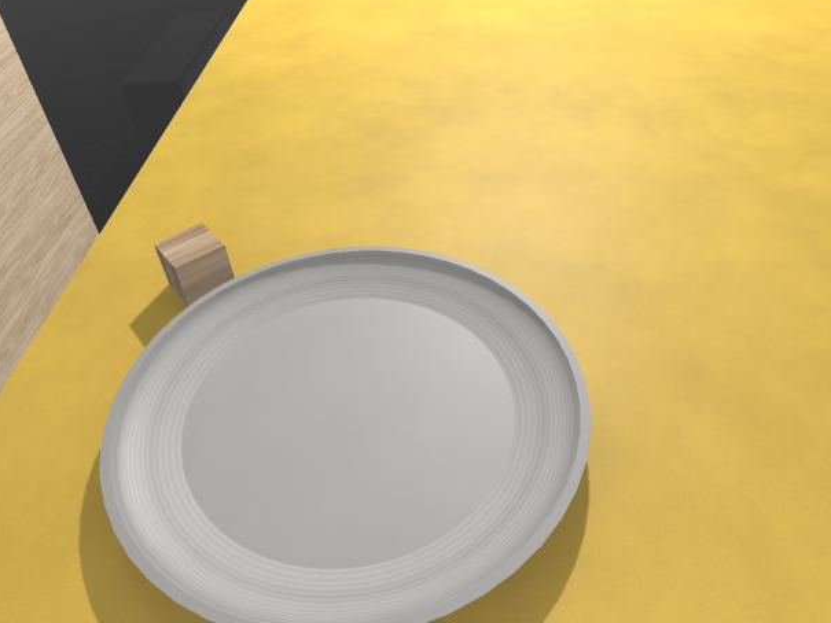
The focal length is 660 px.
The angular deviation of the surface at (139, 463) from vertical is 67 degrees.
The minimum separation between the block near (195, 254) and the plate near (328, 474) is 1.1 centimeters.
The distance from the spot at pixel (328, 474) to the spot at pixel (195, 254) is 12.9 centimeters.
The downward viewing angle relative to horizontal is 43 degrees.
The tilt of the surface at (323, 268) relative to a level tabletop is 28 degrees.
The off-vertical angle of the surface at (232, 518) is 90 degrees.
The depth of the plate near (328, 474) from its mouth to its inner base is 1.1 centimeters.
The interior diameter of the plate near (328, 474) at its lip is 17.6 centimeters.
